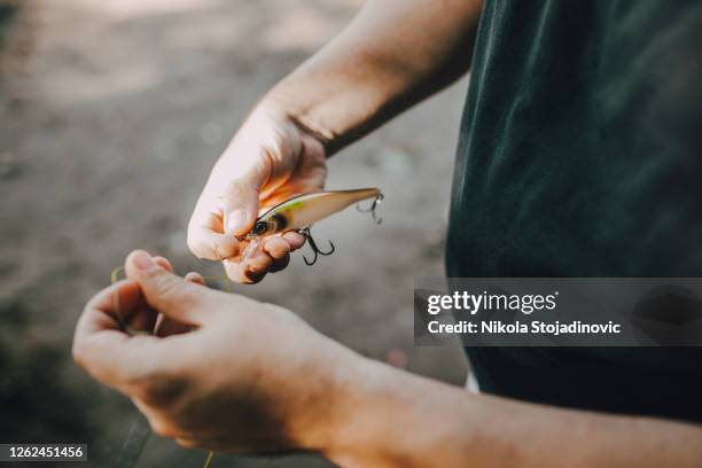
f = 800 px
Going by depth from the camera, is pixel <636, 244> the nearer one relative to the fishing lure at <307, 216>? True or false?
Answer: True.
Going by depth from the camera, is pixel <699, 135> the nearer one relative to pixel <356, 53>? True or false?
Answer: True.
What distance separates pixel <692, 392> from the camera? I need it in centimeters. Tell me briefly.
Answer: 41.3 centimetres, roughly.
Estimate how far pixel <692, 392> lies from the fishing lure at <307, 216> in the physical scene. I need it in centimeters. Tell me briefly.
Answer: It's about 27.2 centimetres.
